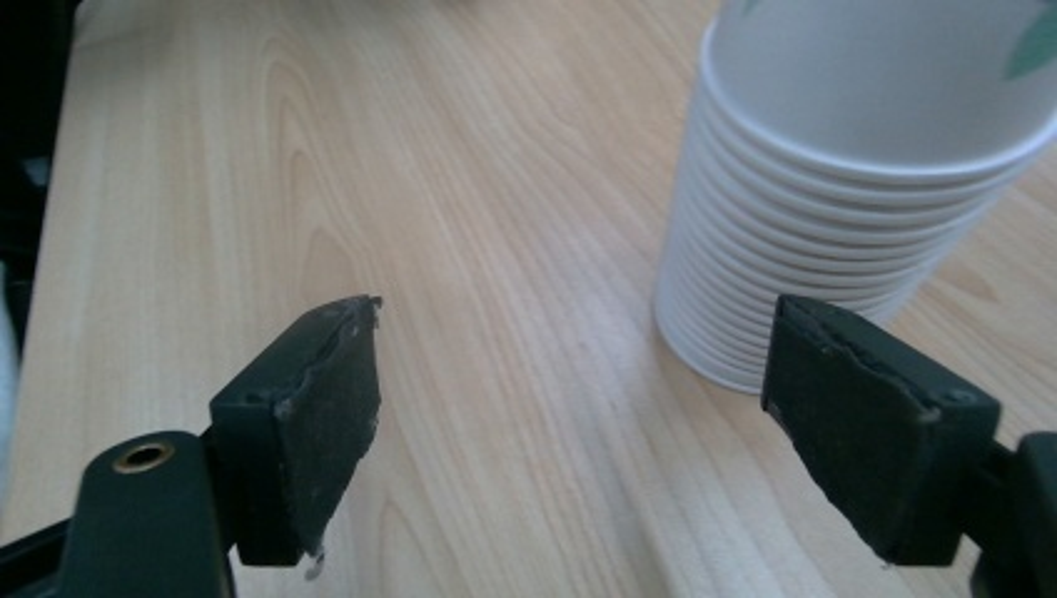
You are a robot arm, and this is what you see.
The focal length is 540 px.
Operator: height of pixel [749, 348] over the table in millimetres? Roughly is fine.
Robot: About 28 millimeters.
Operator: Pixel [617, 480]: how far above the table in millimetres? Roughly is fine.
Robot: About 0 millimeters.
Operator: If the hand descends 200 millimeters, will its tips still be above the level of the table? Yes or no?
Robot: No.
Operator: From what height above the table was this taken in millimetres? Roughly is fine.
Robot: About 176 millimeters.
